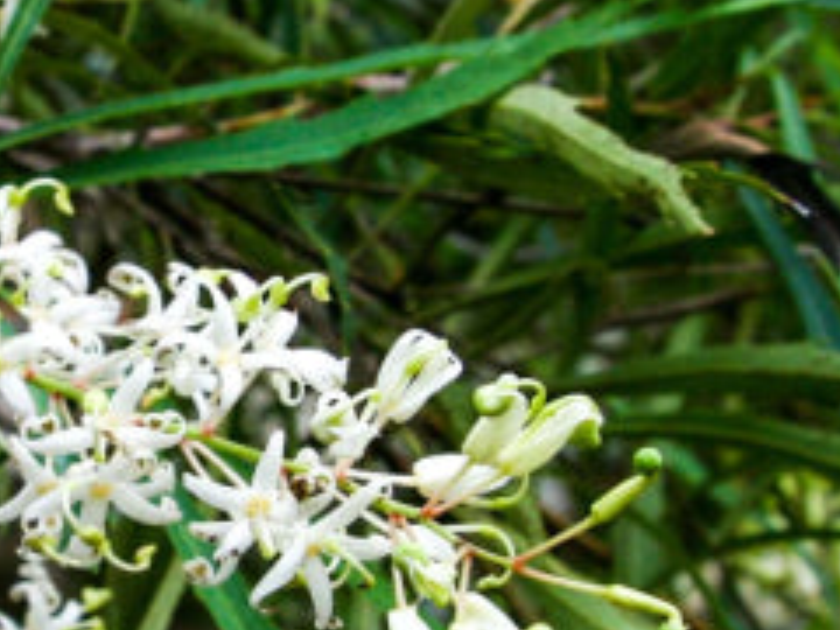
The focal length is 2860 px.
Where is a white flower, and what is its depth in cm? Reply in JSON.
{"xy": [526, 425], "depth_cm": 37.8}
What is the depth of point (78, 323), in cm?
38.4
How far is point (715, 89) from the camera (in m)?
0.515
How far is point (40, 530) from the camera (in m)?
0.383
